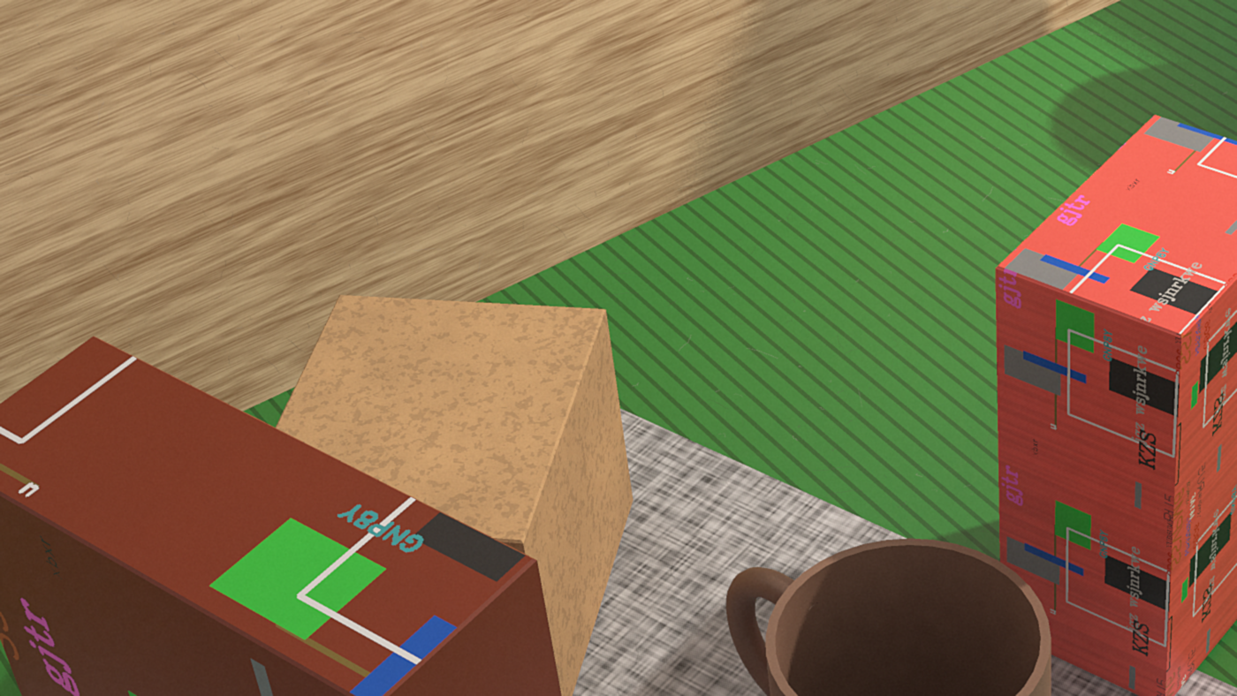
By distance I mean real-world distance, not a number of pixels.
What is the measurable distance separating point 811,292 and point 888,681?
0.249 metres

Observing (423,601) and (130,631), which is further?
(130,631)

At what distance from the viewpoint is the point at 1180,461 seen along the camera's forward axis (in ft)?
2.527

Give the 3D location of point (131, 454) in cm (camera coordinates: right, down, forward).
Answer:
(-13.0, 2.8, 66.0)

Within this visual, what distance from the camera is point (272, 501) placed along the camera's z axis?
0.640 metres

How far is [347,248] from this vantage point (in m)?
1.299

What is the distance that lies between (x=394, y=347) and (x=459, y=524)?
0.264m

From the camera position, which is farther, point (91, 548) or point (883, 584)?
point (883, 584)

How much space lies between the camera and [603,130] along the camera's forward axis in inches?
53.33

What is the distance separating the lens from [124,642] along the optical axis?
0.656 m

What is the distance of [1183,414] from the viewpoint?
2.488 ft

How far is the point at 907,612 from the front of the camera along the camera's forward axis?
2.652ft

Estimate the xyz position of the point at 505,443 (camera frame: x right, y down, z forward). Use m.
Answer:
(-0.038, 0.032, 0.836)

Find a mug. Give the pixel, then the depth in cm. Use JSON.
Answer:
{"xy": [893, 625], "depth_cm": 81.3}

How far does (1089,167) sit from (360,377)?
0.377m

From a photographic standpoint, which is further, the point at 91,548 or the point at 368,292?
the point at 368,292

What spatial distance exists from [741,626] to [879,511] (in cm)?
12.4

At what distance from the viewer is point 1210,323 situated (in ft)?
2.462
